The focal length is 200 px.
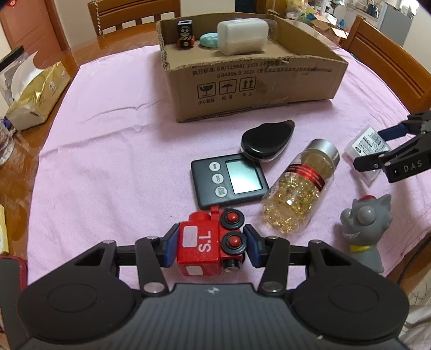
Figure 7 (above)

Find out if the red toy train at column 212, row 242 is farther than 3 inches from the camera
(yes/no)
Yes.

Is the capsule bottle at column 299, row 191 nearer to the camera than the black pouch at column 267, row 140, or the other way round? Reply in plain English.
Between the black pouch at column 267, row 140 and the capsule bottle at column 299, row 191, the one closer to the camera is the capsule bottle.

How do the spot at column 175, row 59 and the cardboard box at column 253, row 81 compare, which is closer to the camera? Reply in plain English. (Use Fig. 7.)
Checking the spot at column 175, row 59 against the cardboard box at column 253, row 81, the one with less depth is the cardboard box at column 253, row 81.

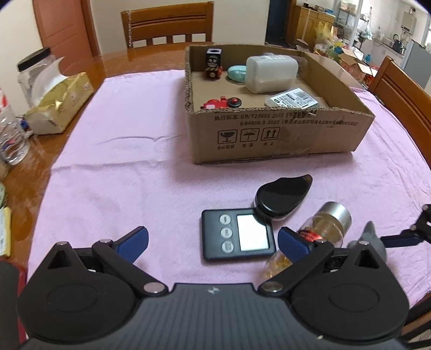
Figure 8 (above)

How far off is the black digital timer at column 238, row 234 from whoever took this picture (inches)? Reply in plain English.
The black digital timer at column 238, row 234 has a depth from the camera of 7.2 inches.

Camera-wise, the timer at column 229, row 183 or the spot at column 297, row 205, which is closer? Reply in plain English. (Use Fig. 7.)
The nearer to the camera, of the timer at column 229, row 183 and the spot at column 297, row 205, is the spot at column 297, row 205.

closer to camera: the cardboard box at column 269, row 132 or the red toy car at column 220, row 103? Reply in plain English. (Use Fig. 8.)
Of the cardboard box at column 269, row 132 and the red toy car at column 220, row 103, the shallower in depth is the cardboard box.

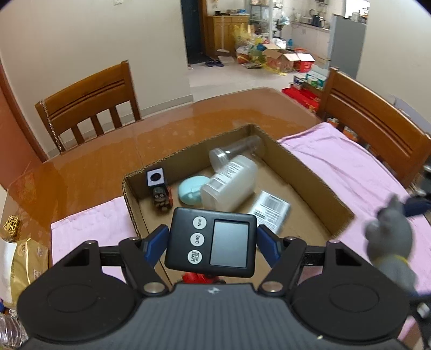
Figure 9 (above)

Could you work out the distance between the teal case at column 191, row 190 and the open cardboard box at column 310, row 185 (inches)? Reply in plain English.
The direct distance between the teal case at column 191, row 190 and the open cardboard box at column 310, row 185 works out to 7.2 inches.

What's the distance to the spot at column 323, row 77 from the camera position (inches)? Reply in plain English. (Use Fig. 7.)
The distance between the camera and the spot at column 323, row 77 comes out to 8.5 inches.

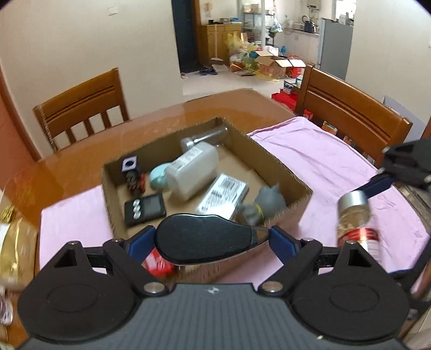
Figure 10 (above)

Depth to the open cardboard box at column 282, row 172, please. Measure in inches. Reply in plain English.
The distance between the lens and the open cardboard box at column 282, row 172 is 11.2 inches.

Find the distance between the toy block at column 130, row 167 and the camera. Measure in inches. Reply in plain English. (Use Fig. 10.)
The z-distance from the camera to the toy block at column 130, row 167 is 12.5 inches.

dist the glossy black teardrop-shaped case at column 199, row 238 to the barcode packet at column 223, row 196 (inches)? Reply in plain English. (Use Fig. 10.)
As the crow flies, the glossy black teardrop-shaped case at column 199, row 238 to the barcode packet at column 223, row 196 is 7.1 inches.

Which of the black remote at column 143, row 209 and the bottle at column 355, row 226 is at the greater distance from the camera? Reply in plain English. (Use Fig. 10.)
Ranking the black remote at column 143, row 209 and the bottle at column 355, row 226 by depth, the farther comes out as the black remote.

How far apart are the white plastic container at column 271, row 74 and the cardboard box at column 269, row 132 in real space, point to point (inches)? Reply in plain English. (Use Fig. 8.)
The white plastic container at column 271, row 74 and the cardboard box at column 269, row 132 sit about 5.7 inches from each other.

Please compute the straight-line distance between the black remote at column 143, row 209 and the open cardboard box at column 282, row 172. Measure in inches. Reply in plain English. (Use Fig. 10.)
A straight line from the black remote at column 143, row 209 to the open cardboard box at column 282, row 172 would be 8.6 inches long.

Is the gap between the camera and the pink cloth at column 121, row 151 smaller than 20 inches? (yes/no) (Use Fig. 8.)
Yes.

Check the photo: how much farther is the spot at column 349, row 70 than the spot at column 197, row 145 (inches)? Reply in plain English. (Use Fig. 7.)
Relative to the camera, the spot at column 349, row 70 is deeper than the spot at column 197, row 145 by 4.2 inches.

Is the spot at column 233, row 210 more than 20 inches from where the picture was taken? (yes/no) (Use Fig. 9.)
No.

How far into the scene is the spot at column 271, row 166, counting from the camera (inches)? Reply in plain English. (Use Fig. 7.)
Looking through the camera, the spot at column 271, row 166 is about 8.0 inches away.

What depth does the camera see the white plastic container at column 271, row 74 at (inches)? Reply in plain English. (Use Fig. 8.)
The estimated depth of the white plastic container at column 271, row 74 from the camera is 11.1 inches.

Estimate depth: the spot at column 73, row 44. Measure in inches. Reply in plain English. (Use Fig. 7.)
The distance between the camera and the spot at column 73, row 44 comes out to 53.1 inches.

